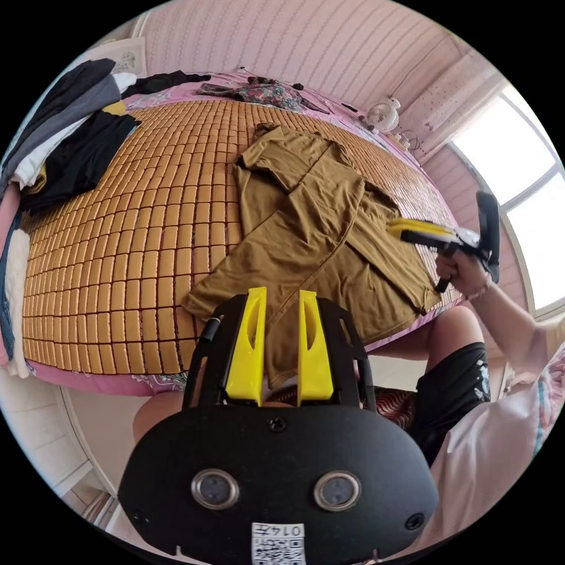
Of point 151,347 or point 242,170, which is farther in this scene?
point 242,170

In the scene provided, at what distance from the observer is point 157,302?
170 mm

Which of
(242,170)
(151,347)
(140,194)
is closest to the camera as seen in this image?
(151,347)

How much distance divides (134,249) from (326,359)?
0.832 ft

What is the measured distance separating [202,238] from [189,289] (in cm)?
7.0

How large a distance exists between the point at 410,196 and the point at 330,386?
30.13 inches

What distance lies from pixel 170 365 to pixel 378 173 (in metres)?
0.726

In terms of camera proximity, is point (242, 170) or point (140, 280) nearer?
point (140, 280)

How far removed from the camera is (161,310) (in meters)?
0.168

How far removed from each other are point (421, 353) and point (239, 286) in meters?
0.551

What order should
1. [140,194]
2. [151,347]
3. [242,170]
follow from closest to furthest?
[151,347], [140,194], [242,170]

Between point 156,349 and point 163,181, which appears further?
point 163,181

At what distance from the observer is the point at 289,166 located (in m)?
0.317

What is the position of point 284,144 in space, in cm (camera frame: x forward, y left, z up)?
(35.0, -0.6, 34.3)

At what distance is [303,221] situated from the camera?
0.262 m

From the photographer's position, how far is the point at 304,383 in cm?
6.2

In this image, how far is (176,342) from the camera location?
16.3 centimetres

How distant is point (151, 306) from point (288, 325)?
0.167 meters

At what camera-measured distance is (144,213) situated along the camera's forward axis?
194 millimetres

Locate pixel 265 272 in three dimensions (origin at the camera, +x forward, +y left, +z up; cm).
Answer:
(22.1, 2.2, 1.4)

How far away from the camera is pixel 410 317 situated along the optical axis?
272 millimetres

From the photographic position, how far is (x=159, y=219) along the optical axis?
199 mm

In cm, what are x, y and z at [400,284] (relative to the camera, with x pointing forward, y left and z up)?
(28.9, -22.8, -0.2)
